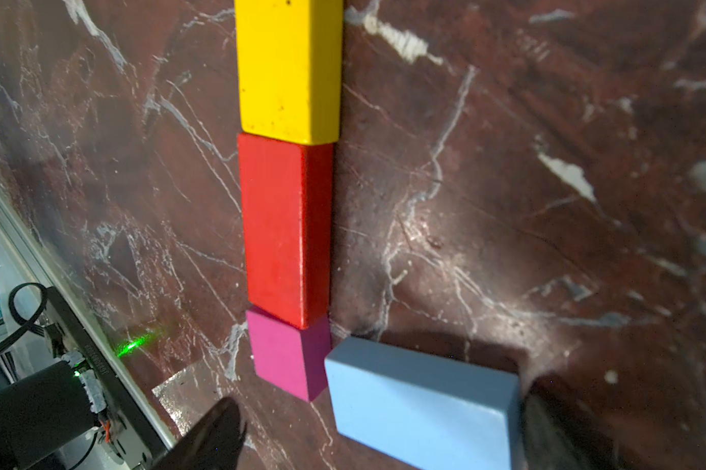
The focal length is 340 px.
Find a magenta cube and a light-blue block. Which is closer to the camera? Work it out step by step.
Magenta cube: at (290, 352), depth ≈ 12.6 cm
Light-blue block: at (429, 409), depth ≈ 9.7 cm
Compare the depths: 9.7 < 12.6
Closer: light-blue block
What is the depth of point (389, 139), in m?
0.100
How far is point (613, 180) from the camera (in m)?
0.073
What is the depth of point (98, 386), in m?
0.295
